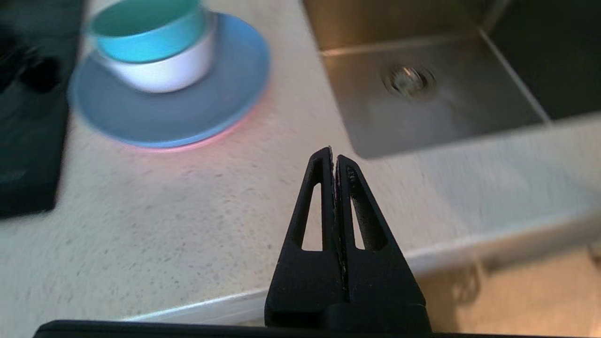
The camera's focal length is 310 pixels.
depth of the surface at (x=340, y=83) That's 65.6 cm.
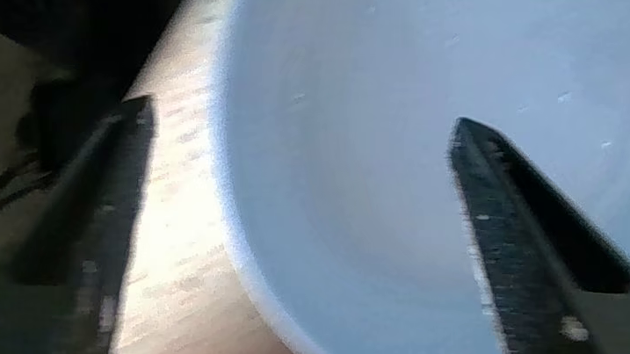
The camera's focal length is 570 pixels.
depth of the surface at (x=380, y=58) That's 17.4 cm.
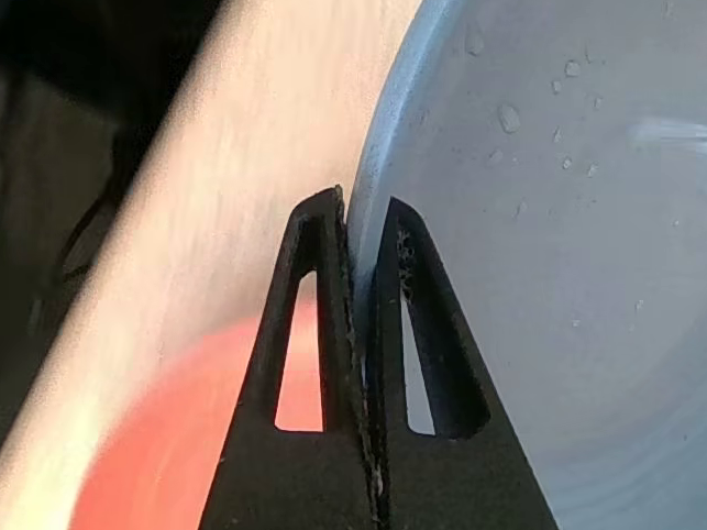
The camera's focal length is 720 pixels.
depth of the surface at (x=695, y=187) That's 19.3 cm.
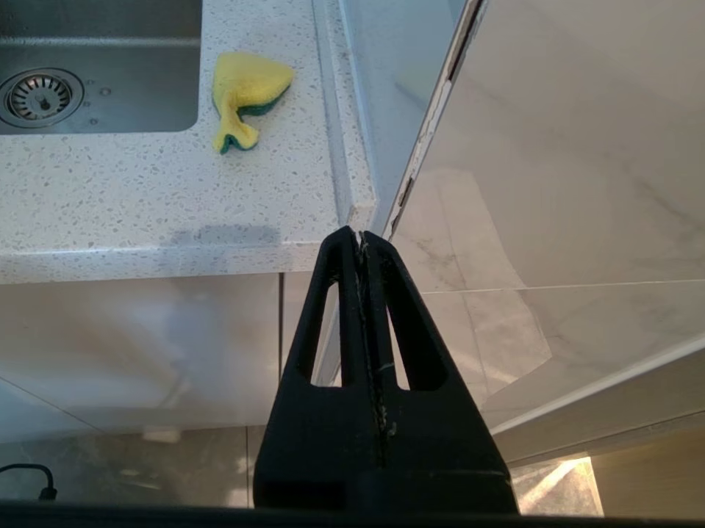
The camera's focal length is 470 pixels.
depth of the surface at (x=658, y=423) That's 77.9 cm.
